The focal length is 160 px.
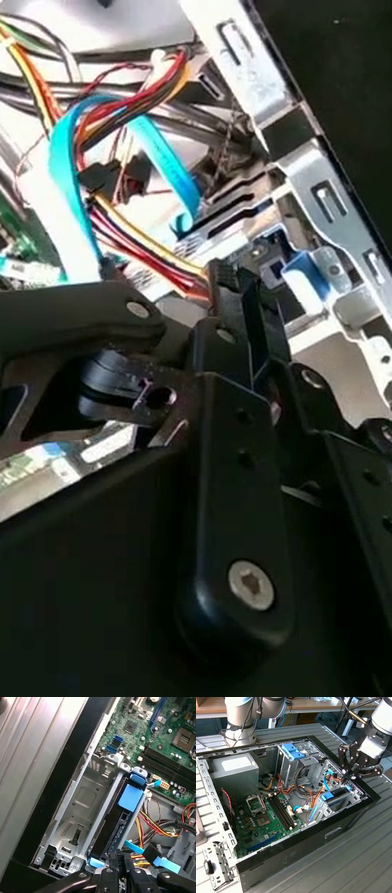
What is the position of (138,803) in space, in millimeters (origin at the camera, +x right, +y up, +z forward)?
(48, -10, 188)

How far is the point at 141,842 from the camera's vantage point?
0.258 m

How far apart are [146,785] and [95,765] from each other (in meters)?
0.096

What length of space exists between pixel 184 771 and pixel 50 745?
0.902 ft

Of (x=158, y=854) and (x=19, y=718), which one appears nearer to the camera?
(x=158, y=854)

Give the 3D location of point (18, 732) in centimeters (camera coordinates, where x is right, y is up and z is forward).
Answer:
(-15.7, 12.5, 33.1)

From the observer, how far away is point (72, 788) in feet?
0.552

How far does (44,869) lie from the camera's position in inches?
6.63

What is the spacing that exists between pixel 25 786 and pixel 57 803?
205mm

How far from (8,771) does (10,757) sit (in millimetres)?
29

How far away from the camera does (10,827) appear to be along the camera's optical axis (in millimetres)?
337

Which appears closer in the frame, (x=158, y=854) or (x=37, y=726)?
(x=158, y=854)

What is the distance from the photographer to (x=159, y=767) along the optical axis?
311mm

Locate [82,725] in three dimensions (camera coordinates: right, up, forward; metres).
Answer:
(-0.015, 0.068, 0.160)

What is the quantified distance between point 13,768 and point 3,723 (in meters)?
0.089

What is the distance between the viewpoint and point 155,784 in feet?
0.887

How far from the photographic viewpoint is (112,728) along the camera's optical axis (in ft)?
1.028

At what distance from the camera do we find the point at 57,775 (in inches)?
6.34

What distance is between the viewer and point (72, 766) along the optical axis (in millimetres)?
161
